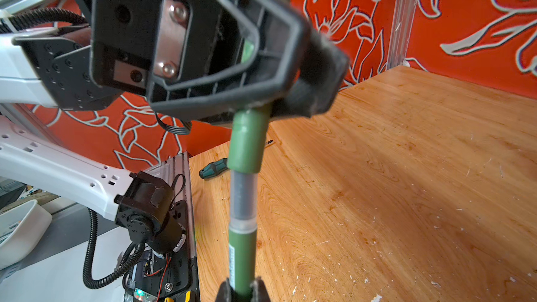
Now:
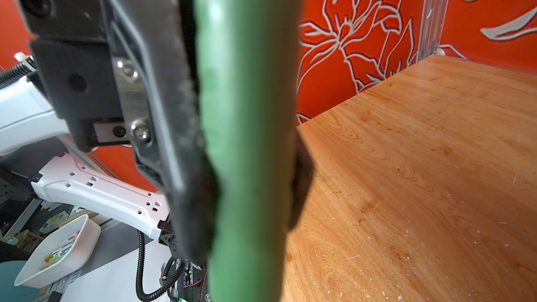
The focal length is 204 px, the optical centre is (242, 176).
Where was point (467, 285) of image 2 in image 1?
[428, 266]
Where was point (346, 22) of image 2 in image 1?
[324, 23]
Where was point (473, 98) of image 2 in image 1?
[433, 102]
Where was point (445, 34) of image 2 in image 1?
[410, 48]
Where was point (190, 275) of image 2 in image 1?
[151, 266]
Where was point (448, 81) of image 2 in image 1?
[412, 87]
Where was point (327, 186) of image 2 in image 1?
[300, 176]
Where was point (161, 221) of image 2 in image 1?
[118, 196]
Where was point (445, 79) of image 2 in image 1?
[410, 86]
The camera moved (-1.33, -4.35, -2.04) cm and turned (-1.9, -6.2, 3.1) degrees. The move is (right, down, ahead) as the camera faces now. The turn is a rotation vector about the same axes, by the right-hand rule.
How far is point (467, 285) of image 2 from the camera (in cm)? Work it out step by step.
Match in image 1: (428, 266)
Lens distortion: small, but non-square pixels can throw off triangulation
Depth ~ 26.1 cm
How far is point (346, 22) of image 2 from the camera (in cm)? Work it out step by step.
Match in image 1: (324, 23)
Lens distortion: small, but non-square pixels can throw off triangulation
Depth ~ 53.3 cm
